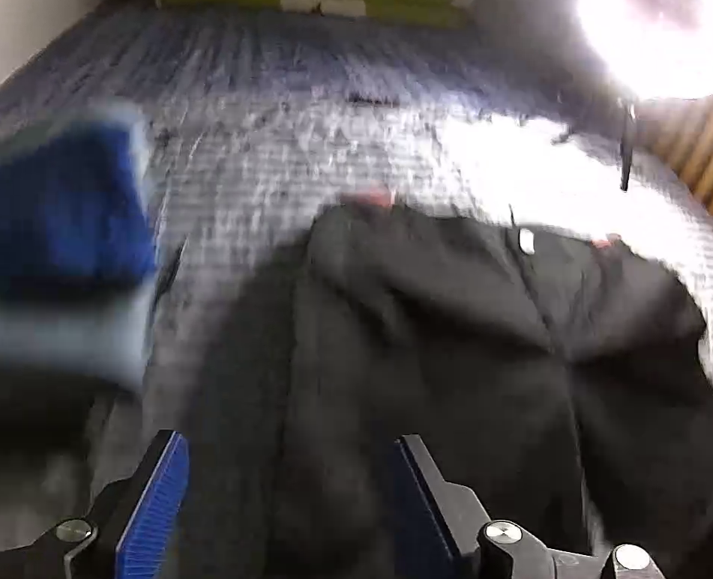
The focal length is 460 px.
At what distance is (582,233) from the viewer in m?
0.530

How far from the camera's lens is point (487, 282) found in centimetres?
41.6

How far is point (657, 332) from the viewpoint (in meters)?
0.409

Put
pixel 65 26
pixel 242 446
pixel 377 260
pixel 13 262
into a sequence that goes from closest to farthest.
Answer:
pixel 13 262, pixel 242 446, pixel 377 260, pixel 65 26

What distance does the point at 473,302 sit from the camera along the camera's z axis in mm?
389

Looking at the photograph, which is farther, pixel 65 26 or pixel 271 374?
pixel 65 26

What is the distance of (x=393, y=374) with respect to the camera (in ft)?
1.063

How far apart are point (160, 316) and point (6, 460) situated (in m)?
0.167

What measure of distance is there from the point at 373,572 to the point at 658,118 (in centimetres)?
108.0

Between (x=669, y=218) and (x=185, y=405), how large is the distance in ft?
2.493

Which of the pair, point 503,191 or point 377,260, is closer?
point 377,260

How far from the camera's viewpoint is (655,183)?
72.4 centimetres

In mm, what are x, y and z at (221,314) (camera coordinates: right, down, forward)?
(-105, 19, 351)

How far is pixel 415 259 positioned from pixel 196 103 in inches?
15.56

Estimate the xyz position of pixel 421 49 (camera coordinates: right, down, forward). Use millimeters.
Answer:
(160, -535, 928)

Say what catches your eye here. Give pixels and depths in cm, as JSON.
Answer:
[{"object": "grey-blue quilted bed cover", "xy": [286, 145], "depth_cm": 53.0}]

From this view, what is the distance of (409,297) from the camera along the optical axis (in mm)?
372

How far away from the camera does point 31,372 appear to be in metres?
0.187
